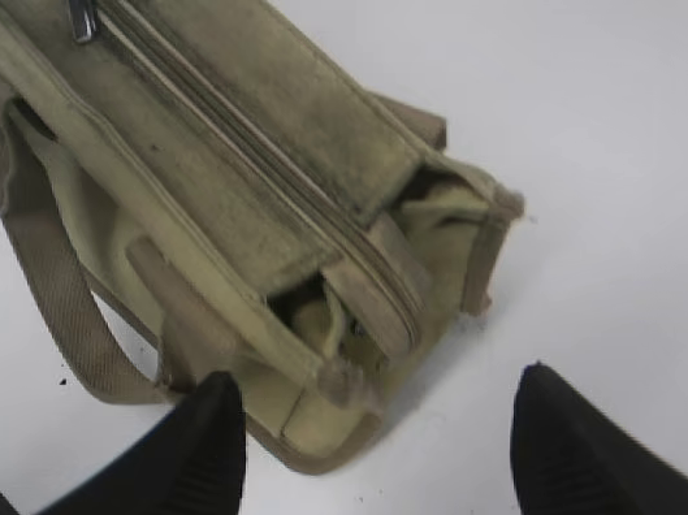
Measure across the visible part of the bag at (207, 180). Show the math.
True size ≈ 17.4 cm
Endpoints: (79, 377), (303, 36)
Size in pixels = √((303 - 79)² + (377 - 36)²) = 408 px
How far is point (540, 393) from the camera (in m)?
0.105
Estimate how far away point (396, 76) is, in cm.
43.7
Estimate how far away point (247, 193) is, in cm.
20.8
